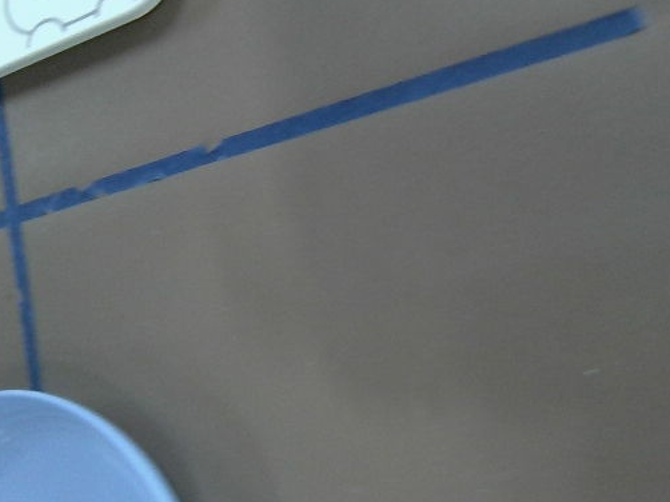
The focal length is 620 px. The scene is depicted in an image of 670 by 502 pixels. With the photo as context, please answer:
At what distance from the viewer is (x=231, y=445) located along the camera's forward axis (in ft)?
0.93

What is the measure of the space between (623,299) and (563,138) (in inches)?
2.54

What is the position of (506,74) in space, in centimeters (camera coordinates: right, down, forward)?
(6.8, -7.0, 24.4)

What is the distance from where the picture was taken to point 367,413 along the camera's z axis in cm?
26.0

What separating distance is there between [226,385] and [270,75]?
144mm

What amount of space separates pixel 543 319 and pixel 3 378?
286 millimetres

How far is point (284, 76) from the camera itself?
0.926 feet

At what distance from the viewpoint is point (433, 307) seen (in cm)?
25.1

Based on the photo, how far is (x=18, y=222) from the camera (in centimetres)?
34.2

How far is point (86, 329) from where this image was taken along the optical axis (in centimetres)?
32.0

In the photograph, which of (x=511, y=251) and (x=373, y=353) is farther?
(x=373, y=353)

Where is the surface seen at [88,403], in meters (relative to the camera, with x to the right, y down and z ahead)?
(-0.125, 0.078, 0.317)

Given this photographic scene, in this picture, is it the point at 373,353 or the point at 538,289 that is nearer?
the point at 538,289

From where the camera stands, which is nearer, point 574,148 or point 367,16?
point 574,148

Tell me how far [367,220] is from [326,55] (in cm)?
7.7

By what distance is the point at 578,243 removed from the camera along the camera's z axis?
23.1 cm

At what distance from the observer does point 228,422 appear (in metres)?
0.28

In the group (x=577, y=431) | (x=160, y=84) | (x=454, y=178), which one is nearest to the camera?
(x=577, y=431)

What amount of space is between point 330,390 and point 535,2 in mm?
179

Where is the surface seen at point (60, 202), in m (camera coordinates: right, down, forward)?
(-0.145, -0.026, 0.331)

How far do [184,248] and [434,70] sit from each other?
0.467 feet

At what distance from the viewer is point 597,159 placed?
9.02 inches

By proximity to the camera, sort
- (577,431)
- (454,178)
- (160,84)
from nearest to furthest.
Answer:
(577,431) → (454,178) → (160,84)
